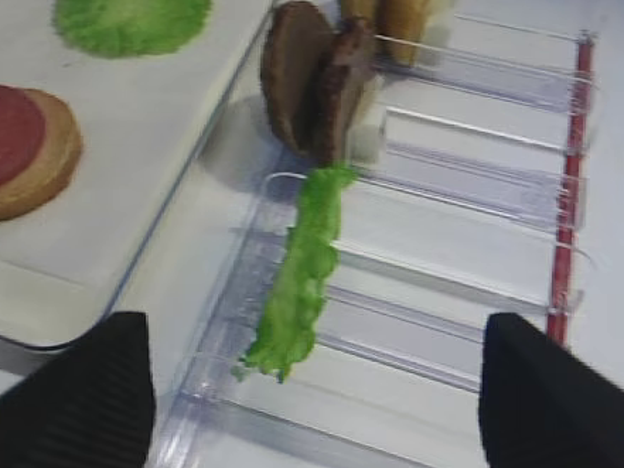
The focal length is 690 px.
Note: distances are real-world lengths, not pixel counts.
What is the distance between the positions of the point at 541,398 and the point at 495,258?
32.0 cm

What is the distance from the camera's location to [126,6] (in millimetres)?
517

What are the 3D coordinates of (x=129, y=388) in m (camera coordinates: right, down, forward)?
(-0.029, 0.024, 0.110)

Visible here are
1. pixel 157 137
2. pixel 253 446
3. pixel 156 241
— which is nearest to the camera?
pixel 253 446

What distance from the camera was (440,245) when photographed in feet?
1.333

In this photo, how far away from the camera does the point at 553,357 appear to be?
98 millimetres

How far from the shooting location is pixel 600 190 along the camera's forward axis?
43.0cm

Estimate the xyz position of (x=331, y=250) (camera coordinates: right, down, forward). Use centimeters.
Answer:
(0.8, 0.7, 27.7)

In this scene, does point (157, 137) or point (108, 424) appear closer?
point (108, 424)

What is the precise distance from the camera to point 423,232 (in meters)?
0.411

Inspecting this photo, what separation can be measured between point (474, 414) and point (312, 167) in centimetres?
18.0

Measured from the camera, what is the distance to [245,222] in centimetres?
41.4

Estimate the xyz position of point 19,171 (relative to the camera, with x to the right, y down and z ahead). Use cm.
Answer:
(-17.0, -3.6, 40.5)

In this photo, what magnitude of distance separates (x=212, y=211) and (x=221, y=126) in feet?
0.226

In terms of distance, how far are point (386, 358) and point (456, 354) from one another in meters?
0.037

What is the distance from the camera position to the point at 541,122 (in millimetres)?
461

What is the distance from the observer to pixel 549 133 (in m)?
0.456

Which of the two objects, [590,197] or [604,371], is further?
[590,197]

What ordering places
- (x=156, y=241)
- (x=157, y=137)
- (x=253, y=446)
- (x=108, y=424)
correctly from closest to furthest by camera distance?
(x=108, y=424)
(x=253, y=446)
(x=156, y=241)
(x=157, y=137)

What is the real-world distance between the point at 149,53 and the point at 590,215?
0.317 metres

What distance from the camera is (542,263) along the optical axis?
0.399 m

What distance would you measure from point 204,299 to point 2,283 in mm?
111

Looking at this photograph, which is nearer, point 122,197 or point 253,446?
point 253,446
